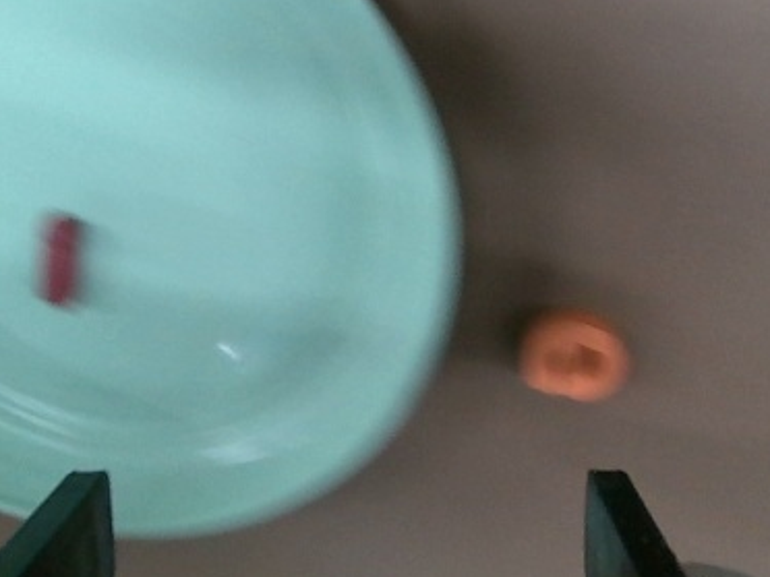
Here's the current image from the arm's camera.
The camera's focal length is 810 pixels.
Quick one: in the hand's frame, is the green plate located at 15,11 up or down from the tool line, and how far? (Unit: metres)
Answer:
Go 0.103 metres up.
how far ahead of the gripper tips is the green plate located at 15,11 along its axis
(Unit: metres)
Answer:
The green plate located at 15,11: 0.050 metres.
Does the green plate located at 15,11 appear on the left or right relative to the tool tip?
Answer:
Left, no doubt.
